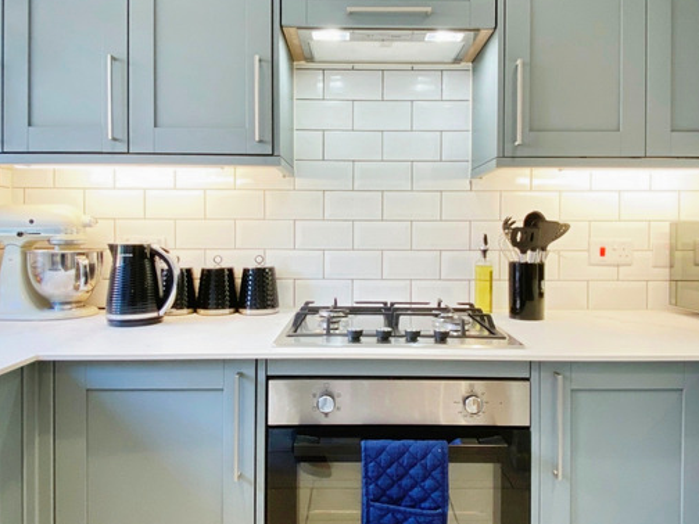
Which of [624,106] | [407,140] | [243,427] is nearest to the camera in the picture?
[243,427]

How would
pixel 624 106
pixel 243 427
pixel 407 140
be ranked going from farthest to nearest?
1. pixel 407 140
2. pixel 624 106
3. pixel 243 427

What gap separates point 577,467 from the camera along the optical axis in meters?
1.40

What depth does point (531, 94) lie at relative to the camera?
1.69 meters

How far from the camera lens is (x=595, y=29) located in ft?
5.53

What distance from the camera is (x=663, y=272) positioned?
2032 millimetres

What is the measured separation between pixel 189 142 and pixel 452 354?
0.99 meters

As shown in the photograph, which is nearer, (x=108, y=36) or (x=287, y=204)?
(x=108, y=36)

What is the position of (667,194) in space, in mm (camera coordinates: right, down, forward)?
(1129, -237, 1996)

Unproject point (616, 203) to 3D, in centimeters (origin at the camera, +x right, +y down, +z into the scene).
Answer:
(95, -21, 201)

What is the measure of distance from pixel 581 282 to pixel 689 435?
730 millimetres

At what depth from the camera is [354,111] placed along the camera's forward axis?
6.69 feet

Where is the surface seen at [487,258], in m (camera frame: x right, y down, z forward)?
(0.50, -0.01, 2.03)

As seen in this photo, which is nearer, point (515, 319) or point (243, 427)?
point (243, 427)

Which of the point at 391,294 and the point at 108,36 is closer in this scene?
the point at 108,36

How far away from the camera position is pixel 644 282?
2028mm

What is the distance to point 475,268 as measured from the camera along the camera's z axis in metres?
2.04

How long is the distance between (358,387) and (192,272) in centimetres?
87

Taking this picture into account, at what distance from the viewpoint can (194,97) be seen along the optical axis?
1714 millimetres

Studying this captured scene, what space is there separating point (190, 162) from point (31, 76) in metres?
0.53

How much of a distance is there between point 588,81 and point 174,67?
1.23 m

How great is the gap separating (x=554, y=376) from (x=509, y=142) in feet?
2.30

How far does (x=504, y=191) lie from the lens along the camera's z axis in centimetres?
203
